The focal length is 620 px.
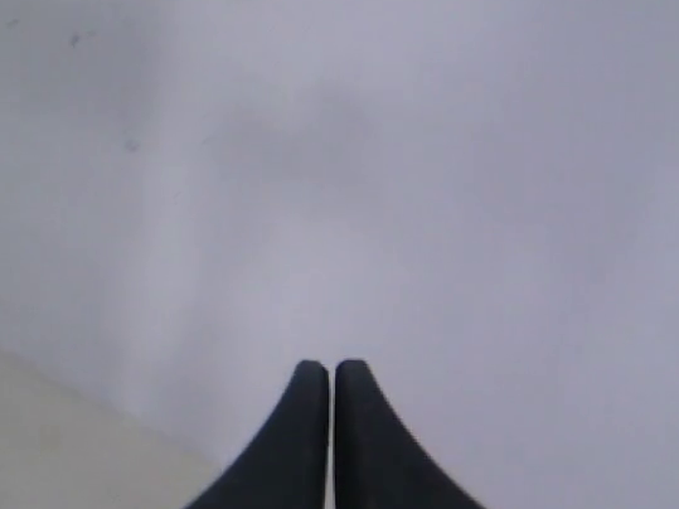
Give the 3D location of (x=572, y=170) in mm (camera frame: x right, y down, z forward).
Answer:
(174, -63, 464)

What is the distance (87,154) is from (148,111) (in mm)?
86

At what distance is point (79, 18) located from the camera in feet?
1.910

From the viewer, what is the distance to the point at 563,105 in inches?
17.98

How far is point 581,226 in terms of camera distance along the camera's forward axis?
47.1 centimetres

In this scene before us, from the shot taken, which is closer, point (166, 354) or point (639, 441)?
point (639, 441)

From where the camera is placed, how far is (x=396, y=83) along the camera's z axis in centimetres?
49.6

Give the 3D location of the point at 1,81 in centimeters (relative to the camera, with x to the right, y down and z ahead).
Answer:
(-34.1, -17.5, 63.0)

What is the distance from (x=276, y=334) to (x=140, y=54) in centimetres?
28.9

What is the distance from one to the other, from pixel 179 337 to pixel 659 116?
470 mm

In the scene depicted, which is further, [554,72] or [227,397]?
[227,397]

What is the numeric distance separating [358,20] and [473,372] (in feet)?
1.004

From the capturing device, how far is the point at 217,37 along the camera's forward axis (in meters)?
0.540

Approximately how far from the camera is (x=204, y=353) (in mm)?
628

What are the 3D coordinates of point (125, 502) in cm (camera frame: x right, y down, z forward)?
(-21.0, 24.3, 62.2)

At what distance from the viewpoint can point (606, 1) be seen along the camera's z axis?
0.435 metres

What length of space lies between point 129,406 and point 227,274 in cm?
20.9

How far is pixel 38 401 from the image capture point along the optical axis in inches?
28.27

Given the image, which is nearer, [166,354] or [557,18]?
[557,18]

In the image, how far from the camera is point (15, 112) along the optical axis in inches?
24.93

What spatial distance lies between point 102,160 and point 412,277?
32.7 centimetres
